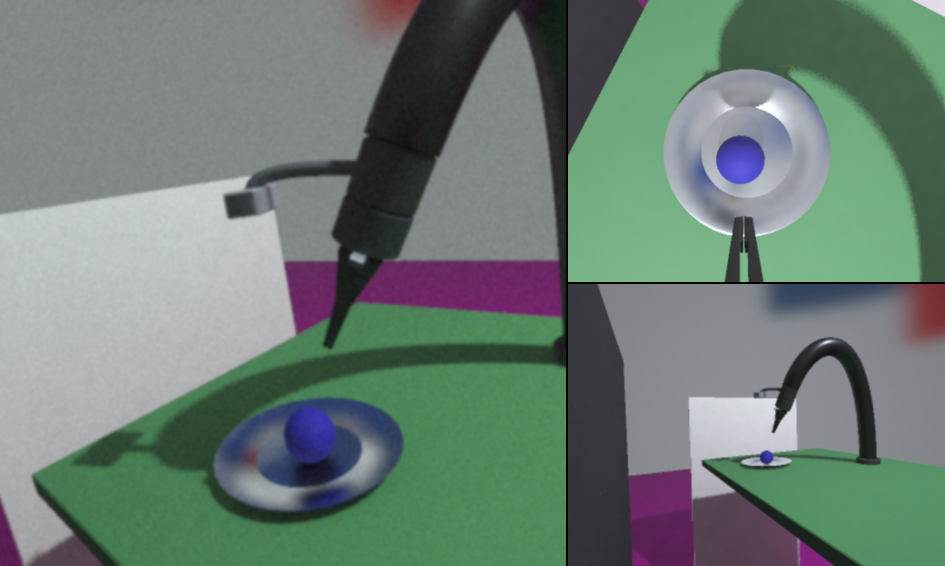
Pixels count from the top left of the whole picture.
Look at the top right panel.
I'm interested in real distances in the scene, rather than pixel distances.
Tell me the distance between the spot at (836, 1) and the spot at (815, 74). 10 cm
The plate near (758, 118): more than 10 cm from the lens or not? yep
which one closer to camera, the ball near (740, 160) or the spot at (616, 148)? the ball near (740, 160)
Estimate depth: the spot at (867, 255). 28 cm
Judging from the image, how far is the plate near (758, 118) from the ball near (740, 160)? 8 cm
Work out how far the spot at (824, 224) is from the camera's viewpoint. 27 cm
